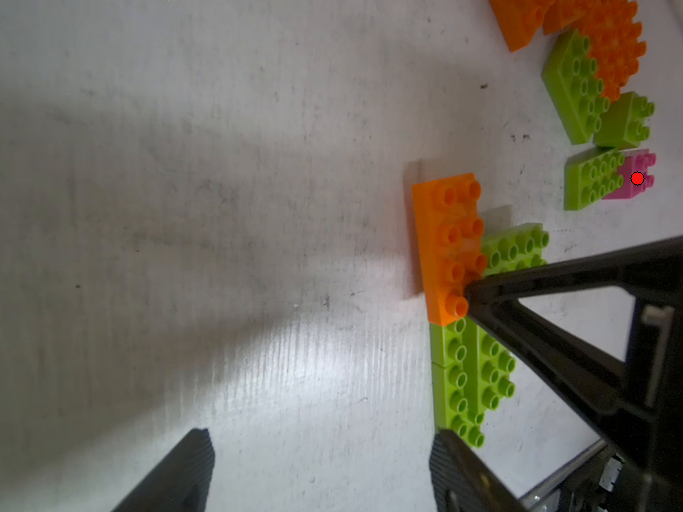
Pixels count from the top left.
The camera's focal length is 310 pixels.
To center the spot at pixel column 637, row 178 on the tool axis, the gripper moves 24.9 centimetres to the right and 4.1 centimetres up.
